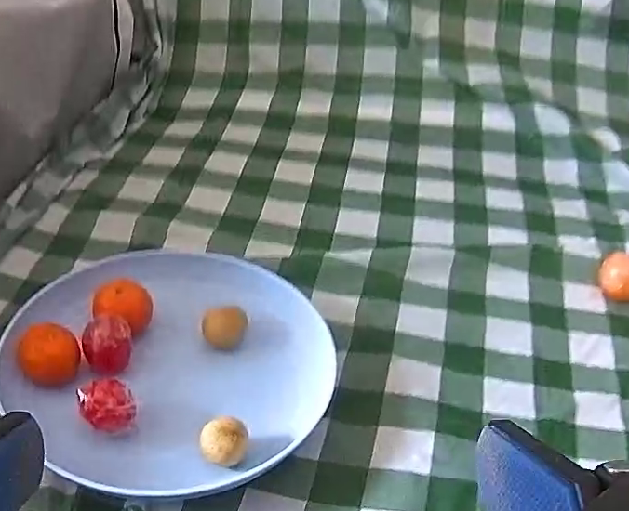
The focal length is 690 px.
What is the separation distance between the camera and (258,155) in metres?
0.62

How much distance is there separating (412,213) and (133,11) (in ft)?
1.14

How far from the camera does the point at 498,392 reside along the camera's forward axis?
1.361 feet

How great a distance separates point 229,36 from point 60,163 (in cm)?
24.9

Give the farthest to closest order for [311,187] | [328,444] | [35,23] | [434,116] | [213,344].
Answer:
[434,116]
[311,187]
[35,23]
[213,344]
[328,444]

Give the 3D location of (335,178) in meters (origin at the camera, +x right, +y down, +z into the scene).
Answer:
(0.018, -0.066, 0.602)

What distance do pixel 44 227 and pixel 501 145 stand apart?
0.42 m

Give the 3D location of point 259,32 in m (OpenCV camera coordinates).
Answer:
(-0.057, -0.237, 0.714)

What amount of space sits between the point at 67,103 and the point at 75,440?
0.34 meters

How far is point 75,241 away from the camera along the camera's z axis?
50.6cm

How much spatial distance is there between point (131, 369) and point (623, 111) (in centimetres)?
54.9

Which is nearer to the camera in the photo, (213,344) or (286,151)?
(213,344)

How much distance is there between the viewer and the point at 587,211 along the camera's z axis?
22.83 inches

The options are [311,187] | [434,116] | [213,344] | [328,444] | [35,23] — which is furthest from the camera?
[434,116]

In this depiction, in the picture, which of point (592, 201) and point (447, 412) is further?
point (592, 201)

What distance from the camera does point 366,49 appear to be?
2.287 ft

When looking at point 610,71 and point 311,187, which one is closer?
point 311,187

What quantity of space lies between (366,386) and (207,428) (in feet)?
0.35

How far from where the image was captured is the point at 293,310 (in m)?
0.43

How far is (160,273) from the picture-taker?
1.507 feet

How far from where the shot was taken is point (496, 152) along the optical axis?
25.40 inches

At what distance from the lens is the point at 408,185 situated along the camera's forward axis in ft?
1.96

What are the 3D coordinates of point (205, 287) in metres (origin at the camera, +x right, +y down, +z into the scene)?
(-0.072, 0.021, 0.458)
